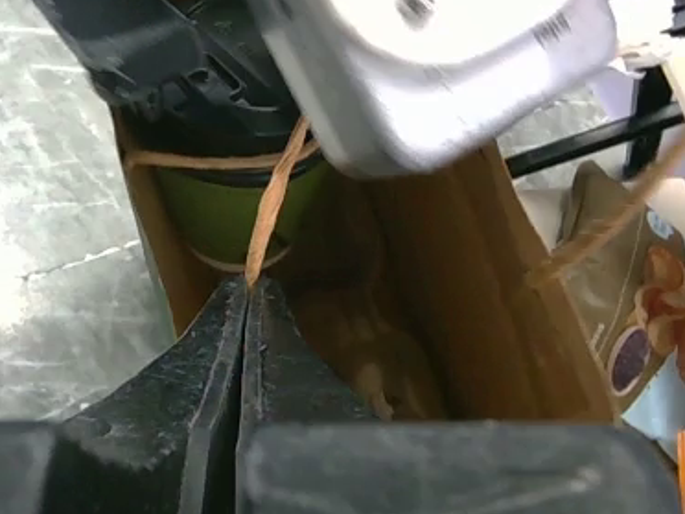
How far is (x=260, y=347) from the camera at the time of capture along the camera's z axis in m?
0.103

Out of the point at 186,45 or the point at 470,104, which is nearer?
the point at 470,104

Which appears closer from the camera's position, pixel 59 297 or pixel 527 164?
pixel 59 297

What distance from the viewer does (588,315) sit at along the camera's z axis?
53.8cm

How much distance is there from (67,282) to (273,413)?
0.384m

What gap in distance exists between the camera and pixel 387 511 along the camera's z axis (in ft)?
0.107

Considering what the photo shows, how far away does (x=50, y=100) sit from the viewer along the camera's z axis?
0.465 metres

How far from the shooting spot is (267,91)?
0.803 feet

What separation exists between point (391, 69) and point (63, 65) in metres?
0.447

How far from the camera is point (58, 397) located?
0.406 m

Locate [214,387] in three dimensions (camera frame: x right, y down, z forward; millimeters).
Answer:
(-16, 16, 89)

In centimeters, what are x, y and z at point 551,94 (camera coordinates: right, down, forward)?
(2.9, -2.3, 10.2)

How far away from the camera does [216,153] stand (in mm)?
246

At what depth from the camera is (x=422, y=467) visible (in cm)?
3.4

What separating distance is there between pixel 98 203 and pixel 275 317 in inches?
14.65

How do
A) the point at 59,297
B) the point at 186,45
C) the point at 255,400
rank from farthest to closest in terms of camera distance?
the point at 59,297 > the point at 186,45 > the point at 255,400

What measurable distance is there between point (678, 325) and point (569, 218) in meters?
0.109

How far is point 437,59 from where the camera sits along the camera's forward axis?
93 mm

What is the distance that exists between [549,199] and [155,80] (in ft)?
1.702

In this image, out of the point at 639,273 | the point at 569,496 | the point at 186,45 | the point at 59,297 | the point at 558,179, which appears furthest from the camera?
the point at 558,179

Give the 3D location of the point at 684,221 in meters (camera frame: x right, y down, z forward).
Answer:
(0.294, -0.032, 0.654)

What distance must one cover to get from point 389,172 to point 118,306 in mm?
367

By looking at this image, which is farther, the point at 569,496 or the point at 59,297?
the point at 59,297
